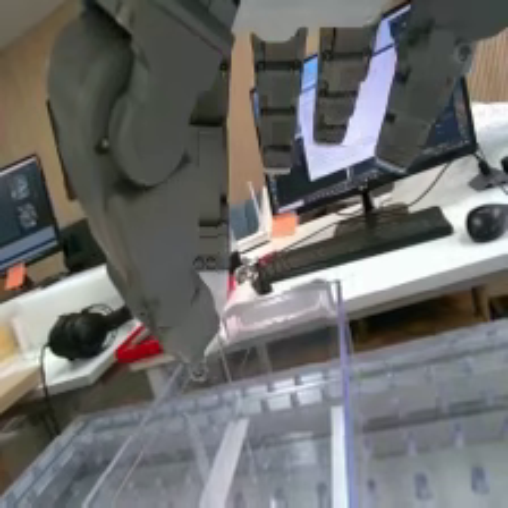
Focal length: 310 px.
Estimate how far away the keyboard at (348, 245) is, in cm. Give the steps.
True size: about 41.8 cm
Endpoints: (260, 273), (444, 216)
Size in the image = sqrt((444 - 260)^2 + (273 - 216)^2) = 193 px
Depth = focal length * true size / size in the image = 310 * 41.8 / 193 = 67.1 cm
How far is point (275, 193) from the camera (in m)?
0.923
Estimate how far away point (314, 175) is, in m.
0.876
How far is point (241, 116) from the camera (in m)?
2.459
